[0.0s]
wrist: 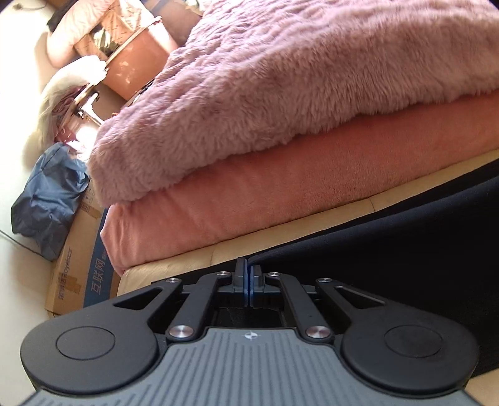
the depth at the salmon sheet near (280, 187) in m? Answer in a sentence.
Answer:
The estimated depth of the salmon sheet near (280, 187) from the camera is 0.242 metres.
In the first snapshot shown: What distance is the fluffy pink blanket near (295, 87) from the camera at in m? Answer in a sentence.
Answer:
Measured from the camera, the fluffy pink blanket near (295, 87) is 0.199 metres away.
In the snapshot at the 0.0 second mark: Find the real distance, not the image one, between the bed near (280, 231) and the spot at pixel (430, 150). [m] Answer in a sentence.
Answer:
The direct distance between the bed near (280, 231) and the spot at pixel (430, 150) works out to 0.184 metres.
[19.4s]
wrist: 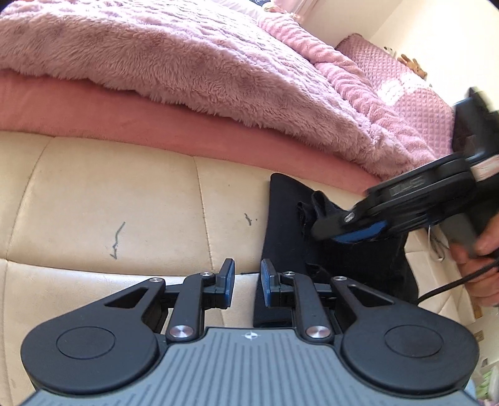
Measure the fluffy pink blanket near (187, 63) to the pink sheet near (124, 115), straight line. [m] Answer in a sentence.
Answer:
The segment joining the fluffy pink blanket near (187, 63) and the pink sheet near (124, 115) has a length of 0.105 metres.
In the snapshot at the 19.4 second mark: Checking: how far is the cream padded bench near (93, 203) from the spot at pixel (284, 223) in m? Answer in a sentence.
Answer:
The estimated distance from the spot at pixel (284, 223) to the cream padded bench near (93, 203) is 0.205 metres.
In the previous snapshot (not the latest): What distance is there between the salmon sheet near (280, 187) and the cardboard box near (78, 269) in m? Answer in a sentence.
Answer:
distance from the salmon sheet near (280, 187) to the cardboard box near (78, 269) is roughly 1.096 metres
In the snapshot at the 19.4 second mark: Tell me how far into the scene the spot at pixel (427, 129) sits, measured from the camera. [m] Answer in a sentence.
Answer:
The camera sees the spot at pixel (427, 129) at a depth of 1.208 metres.
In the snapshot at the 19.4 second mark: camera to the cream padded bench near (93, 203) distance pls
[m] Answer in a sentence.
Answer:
The cream padded bench near (93, 203) is at a depth of 0.174 metres.
